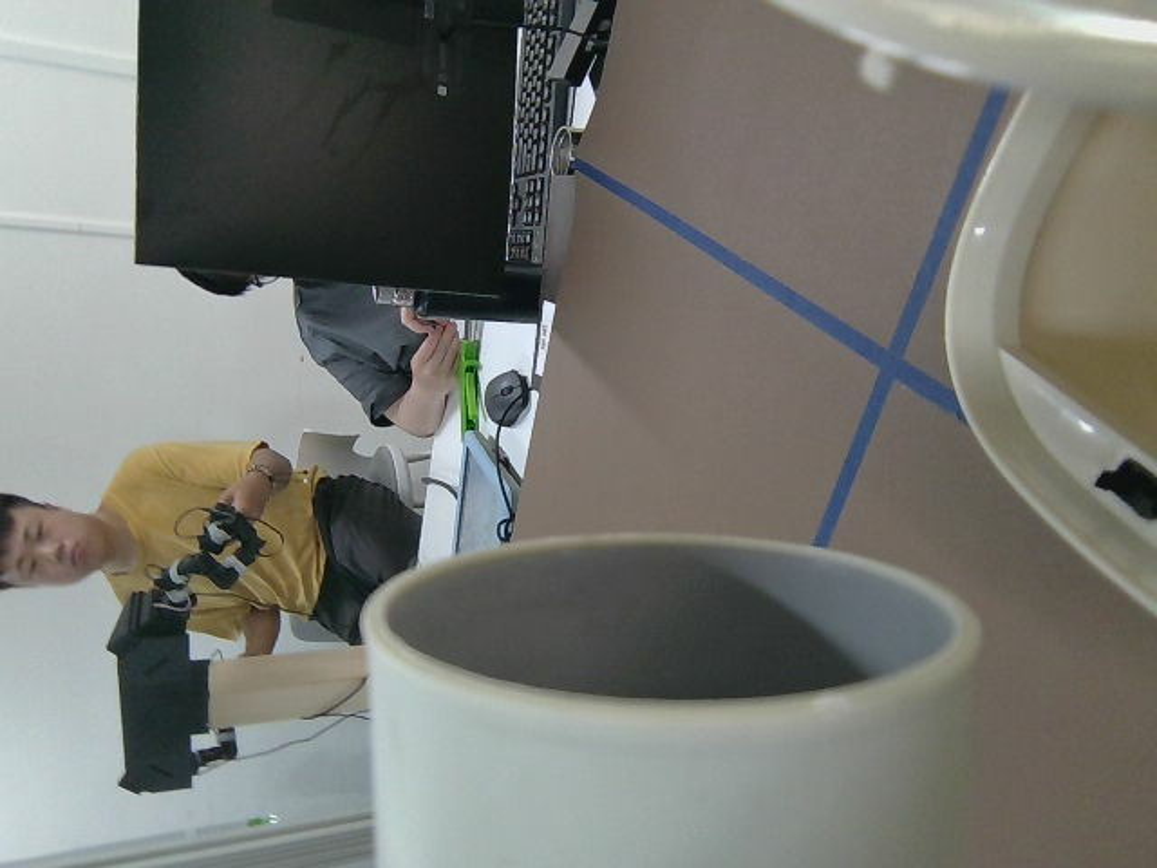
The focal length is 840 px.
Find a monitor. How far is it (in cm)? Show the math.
Pixel: (326, 145)
Edge pixels: (135, 140), (509, 147)
Apparent size = √((509 - 135)² + (147 - 140)²) = 374 px
Physical size ≈ 31.4 cm
Depth = focal length × physical size / apparent size = 840 × 31.4 / 374 = 70.5 cm
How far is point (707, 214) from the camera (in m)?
0.538
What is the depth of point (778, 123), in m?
0.472
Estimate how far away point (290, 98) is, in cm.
70.2
